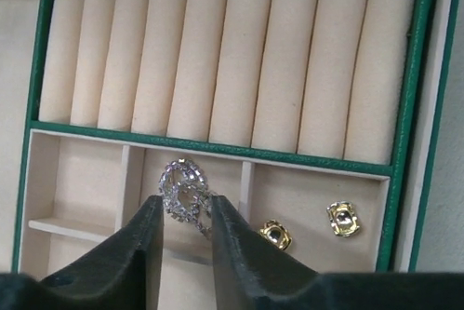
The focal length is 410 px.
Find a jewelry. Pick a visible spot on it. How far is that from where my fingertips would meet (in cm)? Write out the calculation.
Where the fingertips would meet: at (186, 203), depth ≈ 15.0 cm
Jewelry: at (343, 216), depth ≈ 14.5 cm
Ahead = object depth - fingertip depth = 14.5 - 15.0 = -0.5 cm
Right of the fingertips ≈ 5.7 cm
Down from the fingertips ≈ 0.4 cm
Total distance = √(ahead² + right² + down²) = √((-0.5)² + 5.7² + 0.4²) = 5.7 cm
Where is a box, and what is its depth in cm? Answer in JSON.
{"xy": [28, 187], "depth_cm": 17.6}
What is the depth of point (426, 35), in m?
0.125
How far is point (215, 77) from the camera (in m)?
0.152
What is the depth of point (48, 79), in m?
0.174
